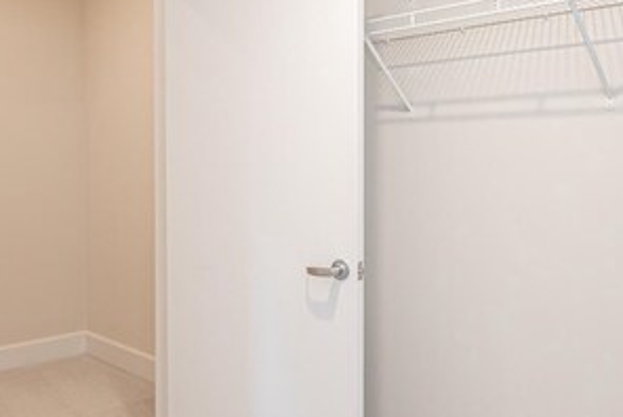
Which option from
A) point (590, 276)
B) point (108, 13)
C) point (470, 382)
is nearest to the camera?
point (590, 276)

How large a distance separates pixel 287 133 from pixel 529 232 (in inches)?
33.5

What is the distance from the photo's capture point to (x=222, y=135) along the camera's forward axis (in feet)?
7.61

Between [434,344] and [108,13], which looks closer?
[434,344]

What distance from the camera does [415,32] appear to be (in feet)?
7.77

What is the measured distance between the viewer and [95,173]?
416 centimetres

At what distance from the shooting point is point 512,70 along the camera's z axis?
82.1 inches

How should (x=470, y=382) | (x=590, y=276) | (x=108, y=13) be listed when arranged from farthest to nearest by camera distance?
(x=108, y=13) → (x=470, y=382) → (x=590, y=276)

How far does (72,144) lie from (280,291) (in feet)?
8.26

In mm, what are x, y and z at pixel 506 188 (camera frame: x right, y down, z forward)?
(652, -67, 2124)

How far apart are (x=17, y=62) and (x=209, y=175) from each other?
2186mm

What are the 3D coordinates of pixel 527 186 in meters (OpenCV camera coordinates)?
(0.70, -0.07, 2.06)

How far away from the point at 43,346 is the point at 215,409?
2.08 metres

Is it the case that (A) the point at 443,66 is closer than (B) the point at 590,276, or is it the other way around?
(B) the point at 590,276

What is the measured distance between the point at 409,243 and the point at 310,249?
0.51 metres

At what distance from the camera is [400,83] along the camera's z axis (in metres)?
2.44

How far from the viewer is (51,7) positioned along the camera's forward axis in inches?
159

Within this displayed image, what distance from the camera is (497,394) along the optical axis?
2186mm

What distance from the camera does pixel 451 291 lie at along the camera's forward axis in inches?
91.0

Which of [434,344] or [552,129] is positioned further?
[434,344]

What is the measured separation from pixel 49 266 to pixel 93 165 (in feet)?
2.19

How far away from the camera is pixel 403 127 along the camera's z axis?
8.03 ft

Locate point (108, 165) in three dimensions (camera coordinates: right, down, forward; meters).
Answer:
(-1.22, -0.26, 4.05)
